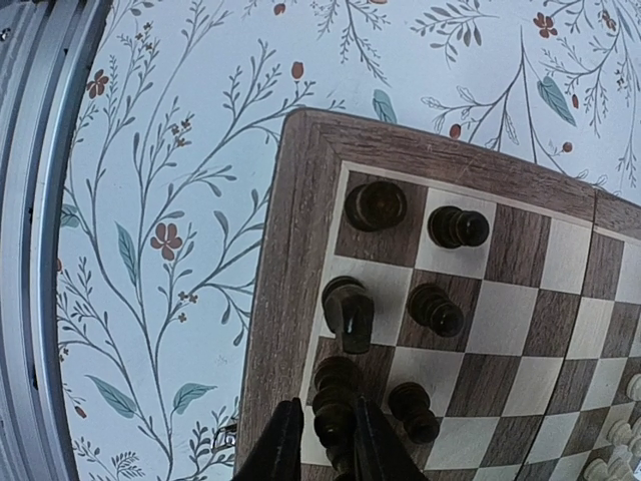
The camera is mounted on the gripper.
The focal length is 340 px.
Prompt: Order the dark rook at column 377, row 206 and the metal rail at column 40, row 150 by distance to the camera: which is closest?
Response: the dark rook

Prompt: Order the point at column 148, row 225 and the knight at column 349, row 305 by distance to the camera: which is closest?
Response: the knight at column 349, row 305

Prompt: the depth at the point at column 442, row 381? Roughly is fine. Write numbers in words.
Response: twelve centimetres

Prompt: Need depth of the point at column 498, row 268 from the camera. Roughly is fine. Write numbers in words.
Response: twelve centimetres

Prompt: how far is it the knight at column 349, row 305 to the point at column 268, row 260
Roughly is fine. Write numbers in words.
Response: four centimetres

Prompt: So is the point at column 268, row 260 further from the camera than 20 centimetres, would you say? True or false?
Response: false

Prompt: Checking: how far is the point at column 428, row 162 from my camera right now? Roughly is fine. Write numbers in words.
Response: twelve centimetres

